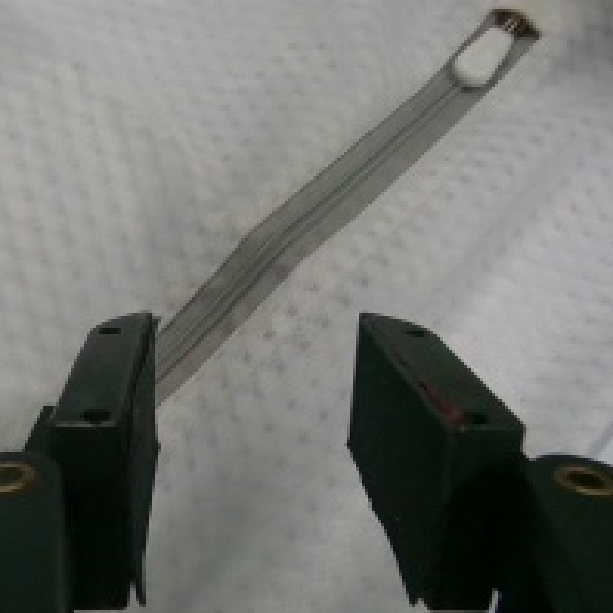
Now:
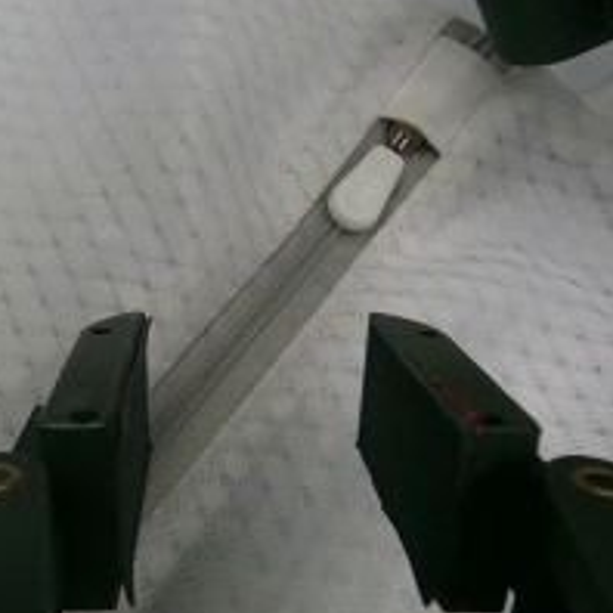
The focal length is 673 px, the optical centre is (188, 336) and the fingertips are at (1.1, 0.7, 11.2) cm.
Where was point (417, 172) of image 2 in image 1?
[521, 49]
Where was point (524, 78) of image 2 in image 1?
out of view
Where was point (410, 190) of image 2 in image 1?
[516, 61]
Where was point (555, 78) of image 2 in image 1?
out of view
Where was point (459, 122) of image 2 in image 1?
[557, 11]
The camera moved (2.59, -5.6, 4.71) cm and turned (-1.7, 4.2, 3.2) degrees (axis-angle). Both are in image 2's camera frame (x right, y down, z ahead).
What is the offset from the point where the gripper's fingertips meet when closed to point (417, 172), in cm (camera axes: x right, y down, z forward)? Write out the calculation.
Same point in image 1: (521, 49)
Lens distortion: small
Without the rotation = (521, 49) rotated by (1.7, -4.2, -3.2) degrees = (449, 18)
Disparity in y = 18 - 172 = -154 px
Pixels from centre = 18 - 336 = -318 px
Depth = (focal length * move down - pixels from centre * move ahead) / disparity = (673 * (-5.6) - (-318) * 4.71) / (-154) = (-3768.8 - (-1497.78)) / (-154) = -2271.02 / (-154) = 14.7 cm
Right of the camera = (x - centre x) * depth / focal length = (417 - 188) * 14.7 / 673 = 5.0 cm
Down from the camera = (y - centre y) * depth / focal length = (172 - 336) * 14.7 / 673 = -3.6 cm
Offset = (right, down, depth) - fingertips = (5.0, -3.6, 14.7) - (1.1, 0.7, 11.2) = (3.9, -4.3, 3.5) cm
Would closing now pinch that exact spot? no
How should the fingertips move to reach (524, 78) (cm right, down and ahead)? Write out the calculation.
Same point in image 1: out of view, so can't triangulate
Depth ≈ 14.8 cm
Right of the camera = (x - centre x) * depth / focal length = (524 - 188) * 14.8 / 673 = 7.4 cm
Down from the camera = (y - centre y) * depth / focal length = (78 - 336) * 14.8 / 673 = -5.7 cm
Offset = (right, down, depth) - fingertips = (7.4, -5.7, 14.8) - (1.1, 0.7, 11.2) = (6.3, -6.4, 3.6) cm
Would closing now pinch that exact spot? no
